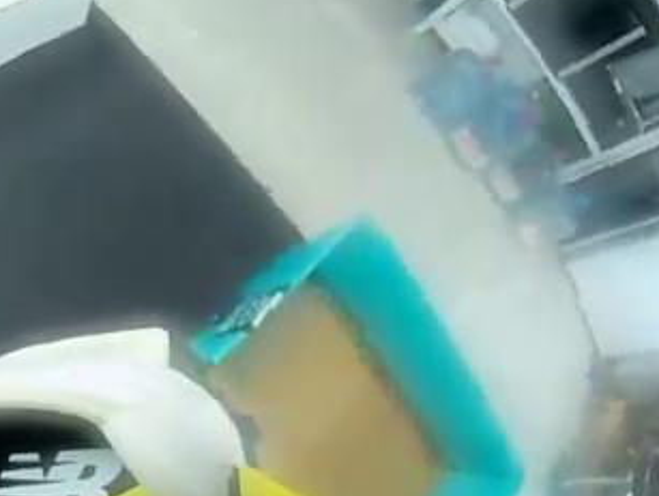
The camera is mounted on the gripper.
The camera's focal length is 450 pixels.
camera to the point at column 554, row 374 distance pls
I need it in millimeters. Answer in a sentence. From where the picture was taken, the point at column 554, row 374 is about 2364 millimeters away.
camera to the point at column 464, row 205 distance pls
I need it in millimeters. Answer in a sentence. From where the picture was taken, the point at column 464, row 205 is about 2176 millimeters away.
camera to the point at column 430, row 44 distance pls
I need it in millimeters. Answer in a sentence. From where the picture was taken, the point at column 430, row 44 is about 2520 millimeters away.
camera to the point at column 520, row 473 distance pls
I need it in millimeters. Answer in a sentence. From where the picture was taken, the point at column 520, row 473 is about 487 millimeters away.
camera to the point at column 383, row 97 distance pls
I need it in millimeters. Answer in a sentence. From where the picture was taken, the point at column 383, row 97 is about 2048 millimeters away.
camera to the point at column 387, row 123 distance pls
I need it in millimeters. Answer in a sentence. From where the picture was taken, the point at column 387, row 123 is about 2002 millimeters away.
